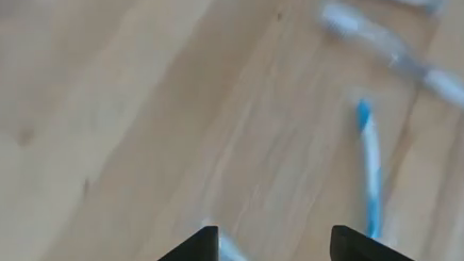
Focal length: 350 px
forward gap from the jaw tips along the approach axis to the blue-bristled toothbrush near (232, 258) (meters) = 0.10
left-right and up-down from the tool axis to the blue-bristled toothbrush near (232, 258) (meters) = left 0.02, then down 0.07
